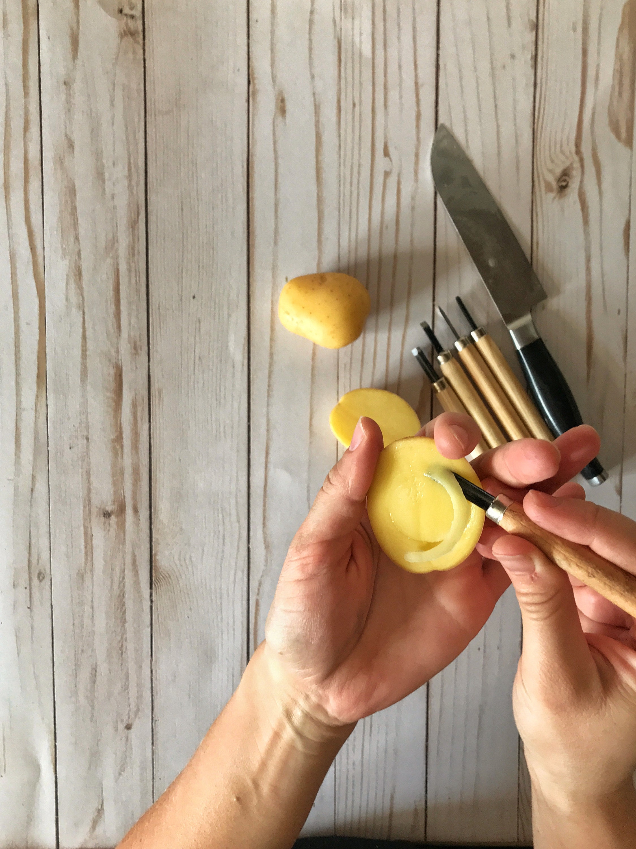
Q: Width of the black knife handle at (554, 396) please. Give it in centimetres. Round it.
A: 3
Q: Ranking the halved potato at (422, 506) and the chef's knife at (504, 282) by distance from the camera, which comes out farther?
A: chef's knife
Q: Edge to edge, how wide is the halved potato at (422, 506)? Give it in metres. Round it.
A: 0.06
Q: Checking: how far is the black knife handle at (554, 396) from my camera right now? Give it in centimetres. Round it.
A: 55
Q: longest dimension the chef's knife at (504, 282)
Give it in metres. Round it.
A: 0.29
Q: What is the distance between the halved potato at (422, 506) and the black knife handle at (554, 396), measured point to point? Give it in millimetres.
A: 200
